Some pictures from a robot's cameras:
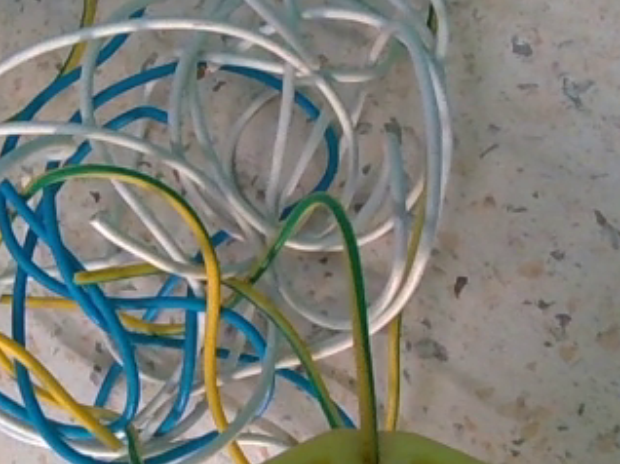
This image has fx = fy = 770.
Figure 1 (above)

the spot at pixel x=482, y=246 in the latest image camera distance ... 12.7 centimetres
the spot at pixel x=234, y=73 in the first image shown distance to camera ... 14.5 centimetres
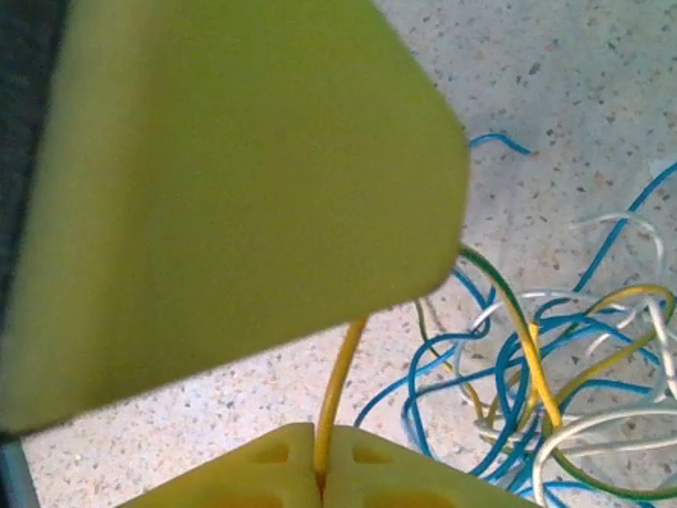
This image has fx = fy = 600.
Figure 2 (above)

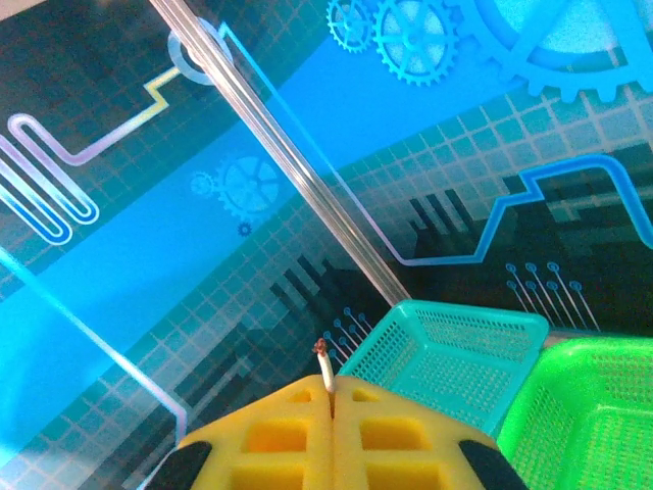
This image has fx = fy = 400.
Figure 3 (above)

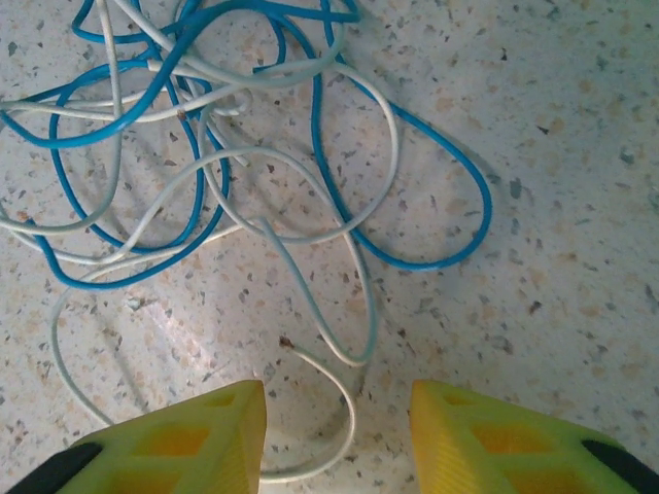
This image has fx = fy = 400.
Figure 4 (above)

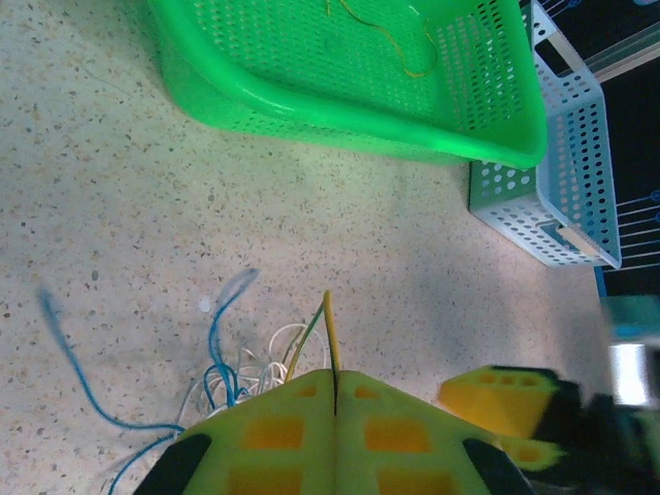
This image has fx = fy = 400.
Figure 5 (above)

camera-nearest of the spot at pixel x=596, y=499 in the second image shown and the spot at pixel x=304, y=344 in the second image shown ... The spot at pixel x=596, y=499 in the second image shown
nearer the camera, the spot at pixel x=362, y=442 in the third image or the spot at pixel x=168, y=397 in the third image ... The spot at pixel x=362, y=442 in the third image
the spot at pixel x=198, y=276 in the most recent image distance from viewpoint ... 25.1 centimetres
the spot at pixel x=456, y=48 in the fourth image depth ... 10.3 centimetres
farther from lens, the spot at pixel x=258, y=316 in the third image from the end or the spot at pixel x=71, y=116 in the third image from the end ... The spot at pixel x=258, y=316 in the third image from the end
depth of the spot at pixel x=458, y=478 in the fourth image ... 6.1 centimetres
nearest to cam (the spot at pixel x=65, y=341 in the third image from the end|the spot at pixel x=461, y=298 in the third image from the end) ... The spot at pixel x=65, y=341 in the third image from the end
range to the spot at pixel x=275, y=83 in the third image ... 74.7 centimetres
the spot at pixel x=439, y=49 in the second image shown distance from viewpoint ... 25.6 centimetres
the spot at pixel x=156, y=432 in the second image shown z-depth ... 26.7 centimetres
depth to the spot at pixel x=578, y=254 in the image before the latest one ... 9.6 centimetres
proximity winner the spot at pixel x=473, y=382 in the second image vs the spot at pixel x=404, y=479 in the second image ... The spot at pixel x=404, y=479 in the second image
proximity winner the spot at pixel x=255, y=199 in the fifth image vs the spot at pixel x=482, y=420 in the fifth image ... The spot at pixel x=482, y=420 in the fifth image
